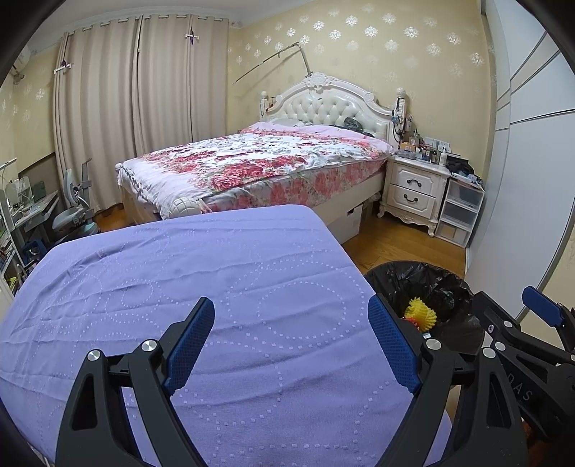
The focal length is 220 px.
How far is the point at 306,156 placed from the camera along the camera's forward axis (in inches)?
38.64

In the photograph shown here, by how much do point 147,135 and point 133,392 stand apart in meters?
2.88

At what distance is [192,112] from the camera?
239.3 cm

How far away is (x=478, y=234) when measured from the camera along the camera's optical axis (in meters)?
1.18

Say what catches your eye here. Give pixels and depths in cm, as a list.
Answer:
- purple-covered desk [179,272]: 29.8 cm
- cloth-covered table [201,287]: 27.4 cm

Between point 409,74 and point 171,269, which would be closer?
point 171,269

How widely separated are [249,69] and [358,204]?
8.826 ft

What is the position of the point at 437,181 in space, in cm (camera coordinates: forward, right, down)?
(136.8, 111.7, -45.9)

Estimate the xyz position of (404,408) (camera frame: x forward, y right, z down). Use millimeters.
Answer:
(134, 102, 150)

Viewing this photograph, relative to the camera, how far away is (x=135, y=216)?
1.51 metres

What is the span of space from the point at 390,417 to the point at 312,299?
16.4 centimetres

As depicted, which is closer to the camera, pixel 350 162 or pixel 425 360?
pixel 425 360

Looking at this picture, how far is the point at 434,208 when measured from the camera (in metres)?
1.47

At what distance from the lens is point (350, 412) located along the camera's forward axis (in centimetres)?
14.1

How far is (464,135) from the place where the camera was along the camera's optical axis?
1331 mm

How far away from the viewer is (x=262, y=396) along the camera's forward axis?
0.519 feet

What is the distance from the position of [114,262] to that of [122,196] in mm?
1940

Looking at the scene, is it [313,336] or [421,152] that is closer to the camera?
[313,336]
